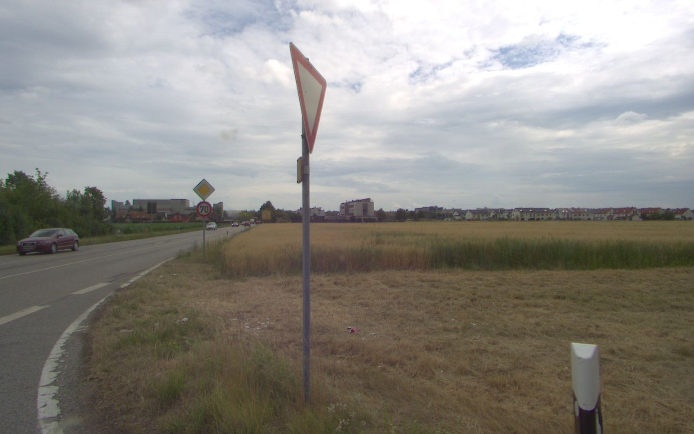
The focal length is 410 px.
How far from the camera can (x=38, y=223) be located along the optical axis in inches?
1571

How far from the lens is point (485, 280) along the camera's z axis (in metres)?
11.2

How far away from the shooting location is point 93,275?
11772 mm

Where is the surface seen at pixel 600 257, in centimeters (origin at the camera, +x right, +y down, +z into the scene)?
(947, 146, 1588)

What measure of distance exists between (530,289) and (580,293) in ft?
3.44

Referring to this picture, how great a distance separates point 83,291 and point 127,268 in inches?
190

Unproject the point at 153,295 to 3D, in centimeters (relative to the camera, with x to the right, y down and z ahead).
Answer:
(-394, 154, 822)

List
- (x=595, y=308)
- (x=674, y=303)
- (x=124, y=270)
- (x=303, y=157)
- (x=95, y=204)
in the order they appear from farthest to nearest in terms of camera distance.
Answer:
1. (x=95, y=204)
2. (x=124, y=270)
3. (x=674, y=303)
4. (x=595, y=308)
5. (x=303, y=157)

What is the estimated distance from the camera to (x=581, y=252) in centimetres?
1535

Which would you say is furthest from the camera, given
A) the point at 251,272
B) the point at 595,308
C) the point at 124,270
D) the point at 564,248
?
the point at 564,248

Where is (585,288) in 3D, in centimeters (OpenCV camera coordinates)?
(602, 173, 1072)

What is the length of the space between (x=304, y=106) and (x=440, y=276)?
9.47m

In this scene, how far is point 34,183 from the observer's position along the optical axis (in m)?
41.1

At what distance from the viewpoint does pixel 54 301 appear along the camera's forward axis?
7.69 meters

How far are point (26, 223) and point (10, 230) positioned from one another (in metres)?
3.03

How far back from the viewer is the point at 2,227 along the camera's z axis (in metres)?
33.1

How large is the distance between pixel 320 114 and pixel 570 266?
13.7 metres

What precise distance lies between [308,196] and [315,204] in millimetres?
145

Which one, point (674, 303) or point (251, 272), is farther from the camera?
point (251, 272)

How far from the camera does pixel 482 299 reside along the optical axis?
8714mm

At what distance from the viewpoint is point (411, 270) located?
13.1 metres

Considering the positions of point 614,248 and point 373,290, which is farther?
point 614,248

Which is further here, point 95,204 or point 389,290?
point 95,204
